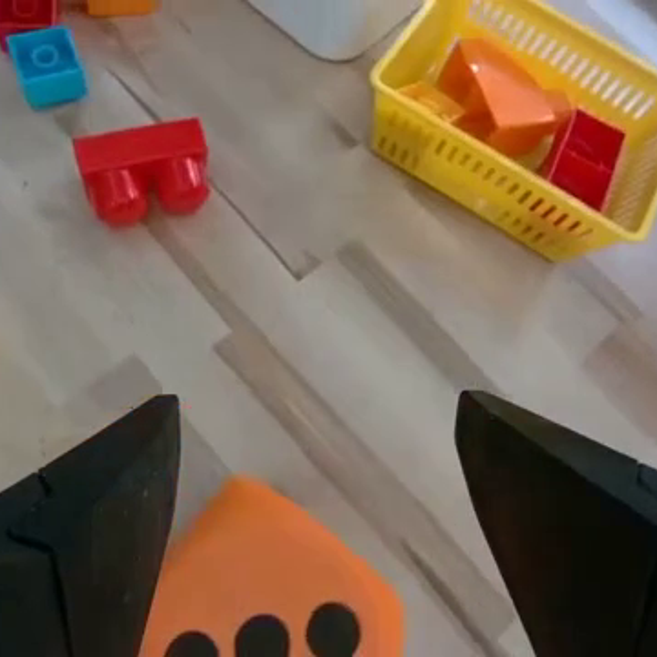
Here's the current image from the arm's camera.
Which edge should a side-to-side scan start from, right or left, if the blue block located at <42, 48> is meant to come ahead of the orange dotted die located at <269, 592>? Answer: left
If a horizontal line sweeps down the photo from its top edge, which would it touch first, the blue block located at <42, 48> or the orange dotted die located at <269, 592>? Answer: the blue block
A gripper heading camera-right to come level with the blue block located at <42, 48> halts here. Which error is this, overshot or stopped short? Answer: overshot
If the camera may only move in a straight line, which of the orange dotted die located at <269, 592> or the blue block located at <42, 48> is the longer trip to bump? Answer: the blue block
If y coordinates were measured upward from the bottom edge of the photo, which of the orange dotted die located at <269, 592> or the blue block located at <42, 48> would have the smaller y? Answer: the orange dotted die
